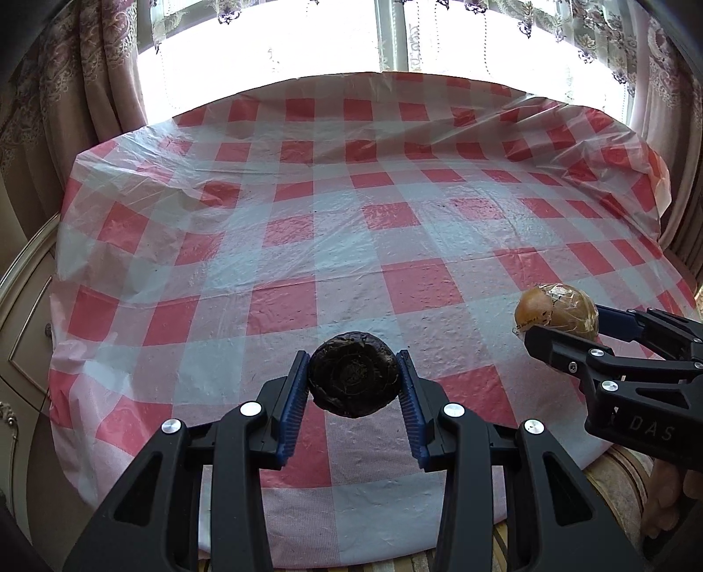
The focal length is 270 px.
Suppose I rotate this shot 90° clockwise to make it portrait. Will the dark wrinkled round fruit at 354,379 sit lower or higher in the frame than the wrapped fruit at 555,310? higher
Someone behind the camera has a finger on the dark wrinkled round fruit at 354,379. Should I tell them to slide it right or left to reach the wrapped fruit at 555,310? right
